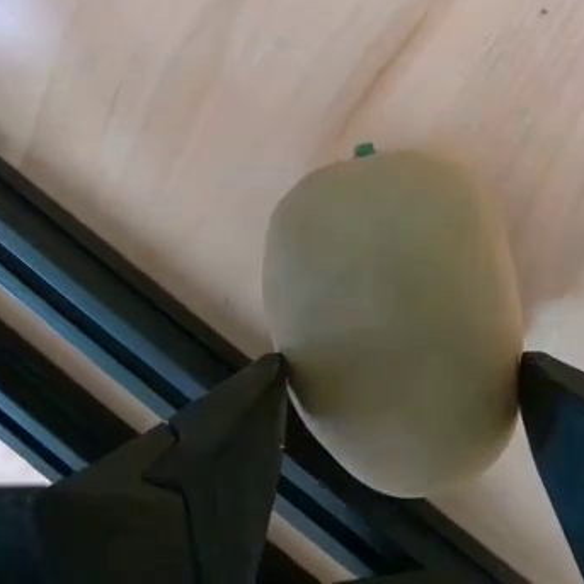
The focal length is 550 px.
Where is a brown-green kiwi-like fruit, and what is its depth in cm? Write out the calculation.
Location: (397, 295)
Edges: (367, 153), (424, 496)
Apparent span = sqrt((424 - 367)^2 + (496 - 153)^2) = 348 px
True span ≈ 6.7 cm
Depth = focal length * true span / apparent span = 550 * 6.7 / 348 = 10.6 cm
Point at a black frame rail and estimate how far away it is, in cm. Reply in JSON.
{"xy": [33, 281], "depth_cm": 15.5}
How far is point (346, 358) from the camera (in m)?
0.10
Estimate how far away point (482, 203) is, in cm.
10.6
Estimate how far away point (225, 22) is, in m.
0.13
